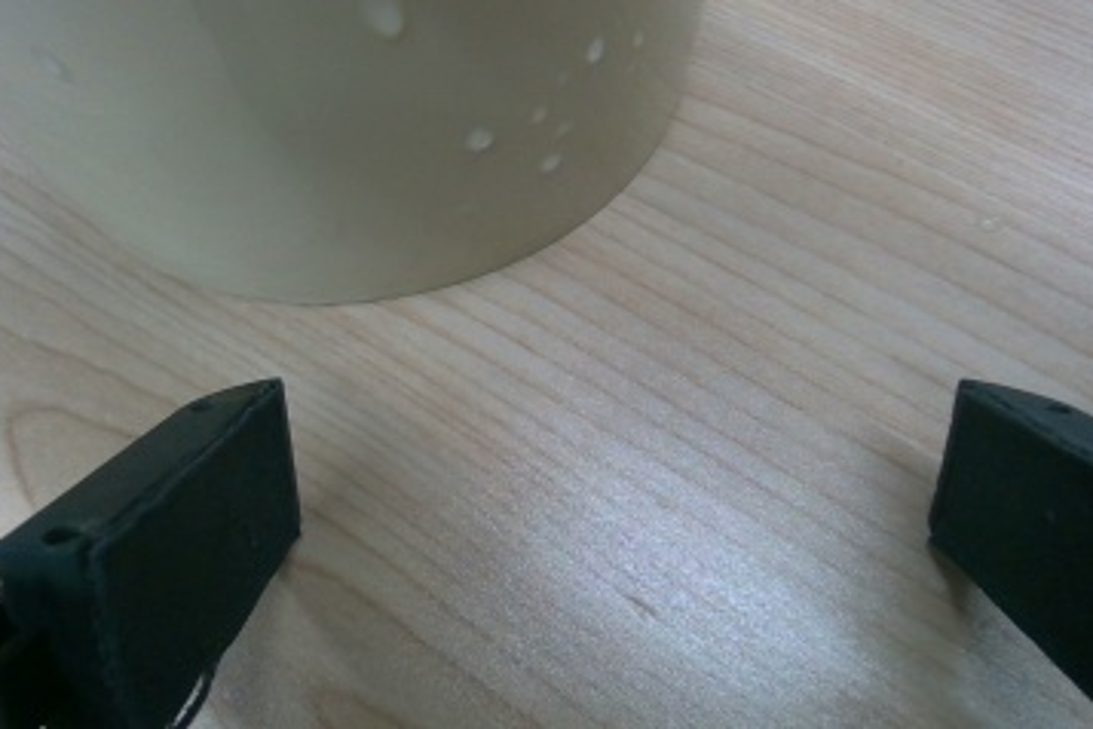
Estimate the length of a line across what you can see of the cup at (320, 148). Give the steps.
Actual span: about 9.9 cm
Opposite edges: (16, 148), (653, 148)
Span in pixels = 653 - 16 = 637 px
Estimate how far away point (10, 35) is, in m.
0.067
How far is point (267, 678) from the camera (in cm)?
8.9
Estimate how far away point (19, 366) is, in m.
0.109
